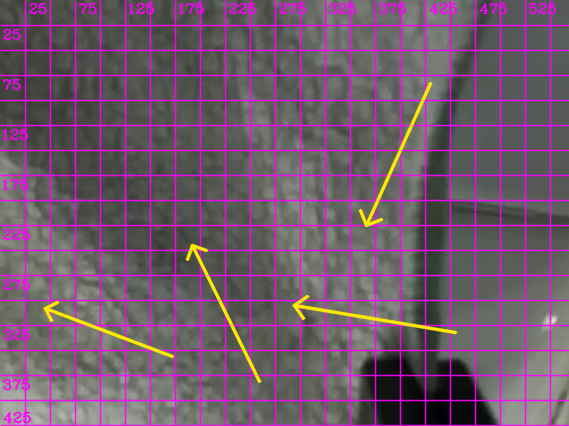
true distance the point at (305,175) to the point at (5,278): 5 cm
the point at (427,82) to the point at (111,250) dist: 6 cm
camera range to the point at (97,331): 18 cm
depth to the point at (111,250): 18 cm
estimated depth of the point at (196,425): 19 cm
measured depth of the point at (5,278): 18 cm
